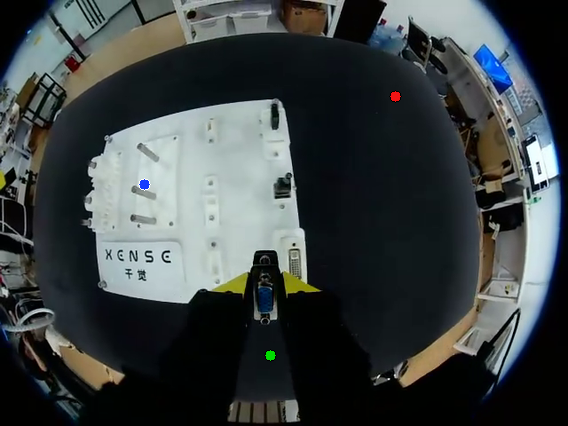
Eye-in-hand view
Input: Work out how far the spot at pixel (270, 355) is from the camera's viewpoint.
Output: About 18.7 cm
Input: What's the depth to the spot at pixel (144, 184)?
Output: About 19.8 cm
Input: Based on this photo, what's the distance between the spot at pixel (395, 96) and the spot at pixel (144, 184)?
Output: About 44.5 cm
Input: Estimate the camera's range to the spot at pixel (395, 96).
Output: About 25.8 cm
